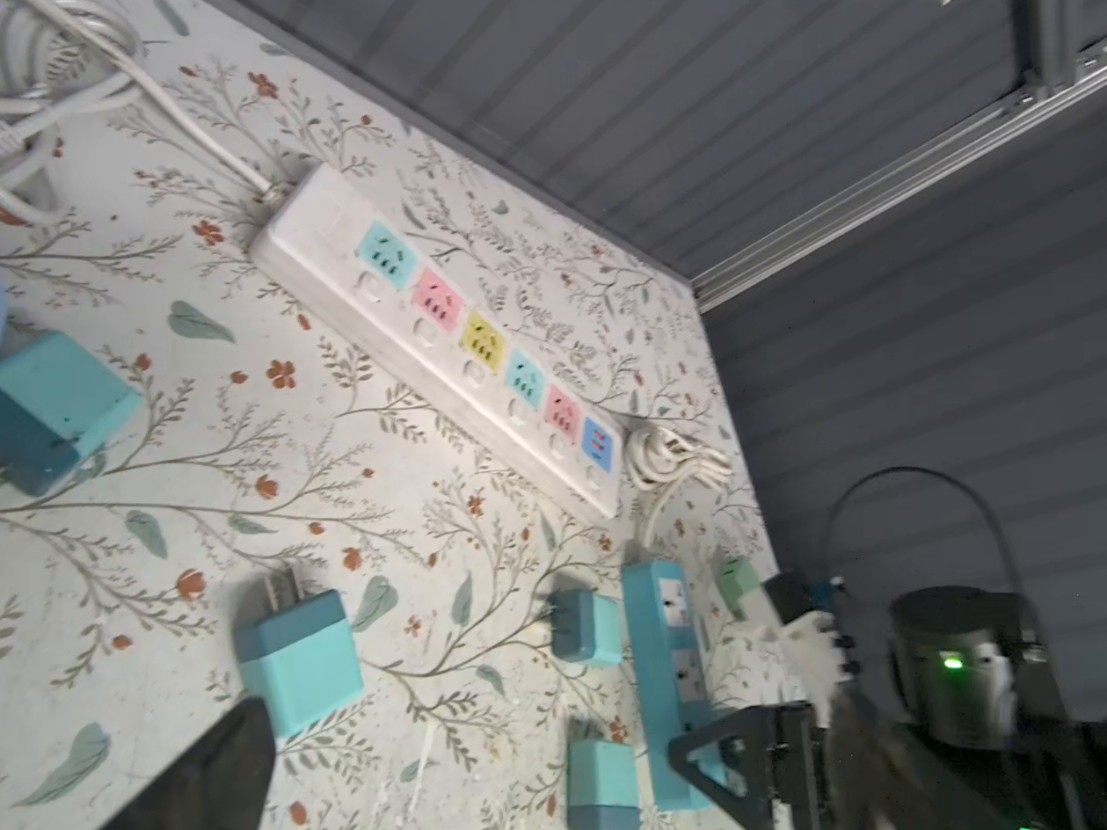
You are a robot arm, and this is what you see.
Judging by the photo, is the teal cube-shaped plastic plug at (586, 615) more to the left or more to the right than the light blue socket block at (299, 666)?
right
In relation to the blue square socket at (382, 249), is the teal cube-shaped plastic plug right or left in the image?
right
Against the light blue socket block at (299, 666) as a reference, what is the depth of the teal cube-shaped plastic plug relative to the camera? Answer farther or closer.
farther
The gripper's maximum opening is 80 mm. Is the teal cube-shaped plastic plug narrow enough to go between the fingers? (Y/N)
Y
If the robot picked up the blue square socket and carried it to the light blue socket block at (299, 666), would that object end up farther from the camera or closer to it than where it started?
closer
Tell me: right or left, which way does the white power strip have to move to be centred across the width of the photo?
right
